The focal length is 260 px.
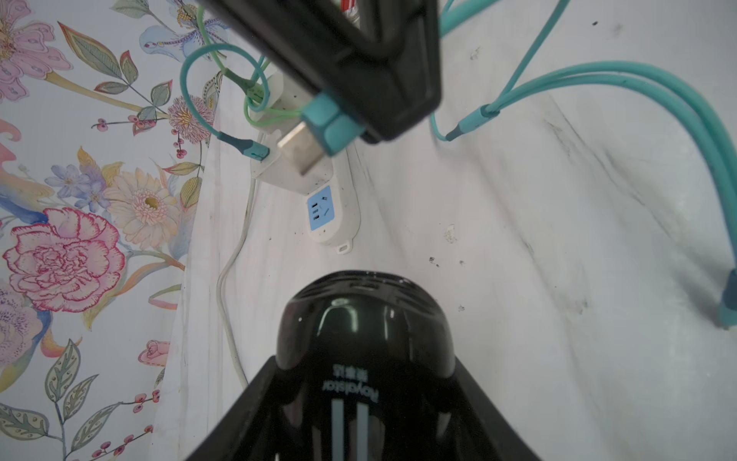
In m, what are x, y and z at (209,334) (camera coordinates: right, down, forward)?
(-0.243, 0.160, 0.403)

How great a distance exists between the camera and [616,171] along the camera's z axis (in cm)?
14.7

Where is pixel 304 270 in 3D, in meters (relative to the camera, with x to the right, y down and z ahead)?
(-0.069, 0.049, 0.294)

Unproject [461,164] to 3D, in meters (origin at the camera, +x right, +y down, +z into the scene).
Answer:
(0.076, -0.044, 0.202)

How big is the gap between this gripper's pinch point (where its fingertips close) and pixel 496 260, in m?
0.125

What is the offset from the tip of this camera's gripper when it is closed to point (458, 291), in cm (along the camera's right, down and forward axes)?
(6.8, -0.5, 9.4)

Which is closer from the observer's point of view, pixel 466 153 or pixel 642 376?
pixel 642 376

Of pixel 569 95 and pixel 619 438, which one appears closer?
pixel 619 438

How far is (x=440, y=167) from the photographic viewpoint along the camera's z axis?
0.697ft

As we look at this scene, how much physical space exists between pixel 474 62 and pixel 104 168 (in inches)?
22.90

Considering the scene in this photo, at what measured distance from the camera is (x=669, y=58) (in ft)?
0.461

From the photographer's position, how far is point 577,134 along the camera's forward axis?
161 mm

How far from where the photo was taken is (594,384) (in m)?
0.140

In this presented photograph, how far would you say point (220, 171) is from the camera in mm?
468

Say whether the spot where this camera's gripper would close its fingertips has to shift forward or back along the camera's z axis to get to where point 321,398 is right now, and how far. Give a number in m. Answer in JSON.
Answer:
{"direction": "back", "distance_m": 0.027}

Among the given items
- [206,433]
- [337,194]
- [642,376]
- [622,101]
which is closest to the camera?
[642,376]

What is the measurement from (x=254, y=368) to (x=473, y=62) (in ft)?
1.259

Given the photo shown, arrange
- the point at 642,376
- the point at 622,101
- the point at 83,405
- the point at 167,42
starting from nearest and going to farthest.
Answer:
the point at 642,376 < the point at 622,101 < the point at 83,405 < the point at 167,42

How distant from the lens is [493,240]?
18.0 centimetres

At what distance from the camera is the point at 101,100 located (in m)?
0.435

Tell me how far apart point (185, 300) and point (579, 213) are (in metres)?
0.579

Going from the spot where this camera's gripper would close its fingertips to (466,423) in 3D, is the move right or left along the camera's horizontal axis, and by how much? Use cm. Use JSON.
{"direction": "right", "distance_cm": 2.8}

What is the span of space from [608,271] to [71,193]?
2.182ft

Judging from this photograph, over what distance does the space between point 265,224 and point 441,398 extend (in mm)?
328

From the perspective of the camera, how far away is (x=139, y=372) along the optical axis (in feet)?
1.613

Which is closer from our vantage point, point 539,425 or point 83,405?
point 539,425

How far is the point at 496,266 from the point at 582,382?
2.80 inches
